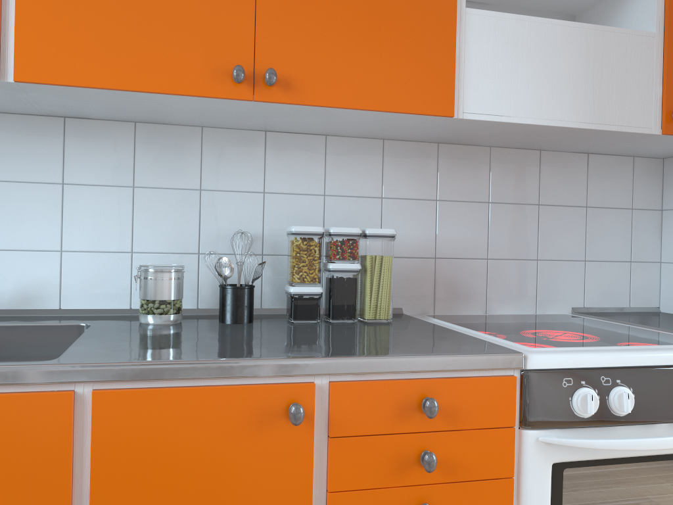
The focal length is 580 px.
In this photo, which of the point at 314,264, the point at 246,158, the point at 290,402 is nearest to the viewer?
the point at 290,402

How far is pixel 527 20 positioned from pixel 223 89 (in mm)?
839

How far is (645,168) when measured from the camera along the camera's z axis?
207cm

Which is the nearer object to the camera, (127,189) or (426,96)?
(426,96)

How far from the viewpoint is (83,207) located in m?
1.63

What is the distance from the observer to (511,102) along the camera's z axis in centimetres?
155

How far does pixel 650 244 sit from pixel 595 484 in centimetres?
114

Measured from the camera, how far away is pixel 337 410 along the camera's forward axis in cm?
111

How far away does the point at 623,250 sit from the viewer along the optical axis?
2048mm

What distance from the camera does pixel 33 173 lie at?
5.23 ft

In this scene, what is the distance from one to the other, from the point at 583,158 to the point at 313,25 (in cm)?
112

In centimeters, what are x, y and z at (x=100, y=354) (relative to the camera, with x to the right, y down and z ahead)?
(-41, 20, 108)

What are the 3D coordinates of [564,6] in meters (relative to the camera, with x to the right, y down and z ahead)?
(0.81, -0.79, 1.93)

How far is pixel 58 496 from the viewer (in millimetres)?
992

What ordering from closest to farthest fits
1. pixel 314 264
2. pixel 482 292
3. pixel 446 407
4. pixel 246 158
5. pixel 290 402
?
1. pixel 290 402
2. pixel 446 407
3. pixel 314 264
4. pixel 246 158
5. pixel 482 292

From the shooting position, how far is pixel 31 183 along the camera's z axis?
1.60 meters

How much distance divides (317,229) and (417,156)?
498 millimetres

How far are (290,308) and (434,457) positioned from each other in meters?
0.58

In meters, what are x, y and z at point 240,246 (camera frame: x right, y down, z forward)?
(-0.23, 0.00, 1.73)

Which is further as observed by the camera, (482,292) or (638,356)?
(482,292)

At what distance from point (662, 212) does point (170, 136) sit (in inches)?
67.5

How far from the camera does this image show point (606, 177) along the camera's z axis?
203 cm

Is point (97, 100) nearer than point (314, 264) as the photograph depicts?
Yes
